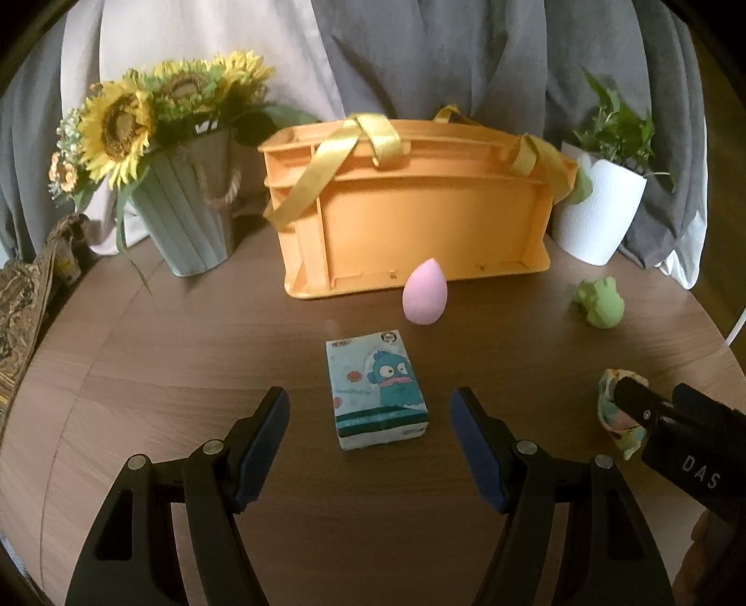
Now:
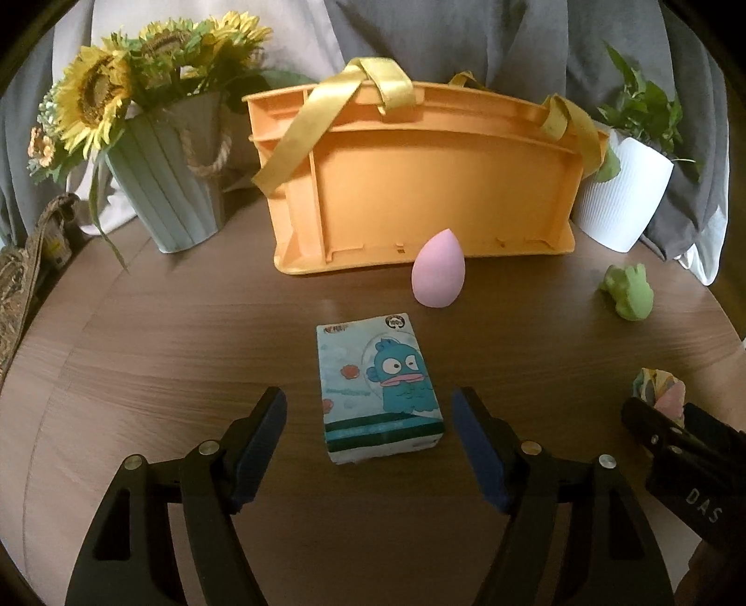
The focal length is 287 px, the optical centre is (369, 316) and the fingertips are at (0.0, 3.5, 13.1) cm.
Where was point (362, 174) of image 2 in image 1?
[360, 213]
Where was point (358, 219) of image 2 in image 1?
[356, 250]
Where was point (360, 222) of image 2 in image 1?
[358, 253]
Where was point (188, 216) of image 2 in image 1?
[202, 243]
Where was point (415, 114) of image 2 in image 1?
[403, 163]
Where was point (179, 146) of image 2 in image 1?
[195, 180]
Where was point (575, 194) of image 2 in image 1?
[548, 219]
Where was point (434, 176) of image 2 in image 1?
[420, 213]
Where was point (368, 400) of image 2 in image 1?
[369, 397]
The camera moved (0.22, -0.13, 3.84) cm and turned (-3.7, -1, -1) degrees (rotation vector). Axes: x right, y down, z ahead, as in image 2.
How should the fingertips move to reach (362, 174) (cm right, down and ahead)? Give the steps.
In image 1: (360, 213)
Lens distortion: too large to triangulate
Depth by eye ≈ 17.4 cm
Right of the camera ≈ -0.4 cm
Down from the camera ≈ -9.4 cm
Offset = (right, down, depth) − fingertips = (-0.4, -9.4, 17.4) − (0.0, 3.5, 13.1) = (-0.4, -12.9, 4.3) cm
Between the fingers? no
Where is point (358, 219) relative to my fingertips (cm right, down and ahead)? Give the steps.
In image 1: (356, 250)
Lens distortion: too large to triangulate
Depth by eye ≈ 20.2 cm
Right of the camera ≈ -0.8 cm
Down from the camera ≈ -7.1 cm
Offset = (right, down, depth) − fingertips = (-0.8, -7.1, 20.2) − (0.0, 3.5, 13.1) = (-0.8, -10.6, 7.1) cm
Between the fingers? no
